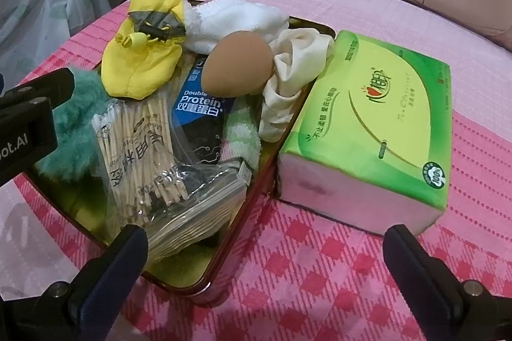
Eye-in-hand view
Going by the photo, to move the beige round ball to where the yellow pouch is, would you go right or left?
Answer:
left
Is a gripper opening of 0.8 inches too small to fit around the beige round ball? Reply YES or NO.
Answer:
YES.
